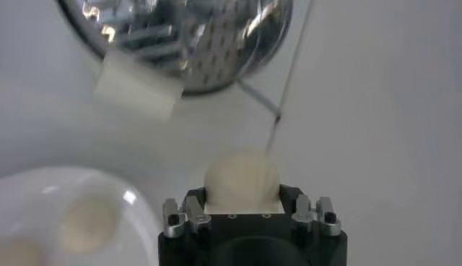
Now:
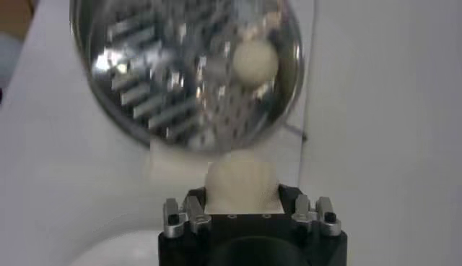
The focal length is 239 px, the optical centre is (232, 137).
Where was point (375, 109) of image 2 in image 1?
[350, 103]
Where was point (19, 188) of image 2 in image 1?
out of view
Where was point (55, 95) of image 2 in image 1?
out of view
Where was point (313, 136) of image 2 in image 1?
[287, 117]
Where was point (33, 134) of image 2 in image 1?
out of view
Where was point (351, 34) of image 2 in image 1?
[338, 25]
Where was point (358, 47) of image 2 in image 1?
[343, 40]
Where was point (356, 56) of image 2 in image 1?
[340, 48]
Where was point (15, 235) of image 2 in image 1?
out of view
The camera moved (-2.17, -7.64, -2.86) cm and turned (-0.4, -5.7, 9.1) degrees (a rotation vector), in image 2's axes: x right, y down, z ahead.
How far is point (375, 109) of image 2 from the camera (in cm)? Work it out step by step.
In image 1: (350, 103)
Lens distortion: small
With the camera's turn undone = (350, 103) rotated by (0.4, 5.7, -9.1) degrees = (374, 78)
Disparity in y = 78 - 109 = -31 px
Pixels from centre = 78 - 137 = -59 px
Depth = (focal length · move down - pixels from centre · move ahead) / disparity = (239 · (-7.64) - (-59) · (-2.86)) / (-31) = (-1825.96 - 168.74) / (-31) = -1994.7 / (-31) = 64.3 cm
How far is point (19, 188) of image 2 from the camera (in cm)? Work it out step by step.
In image 1: out of view, so can't triangulate
Depth ≈ 37.6 cm
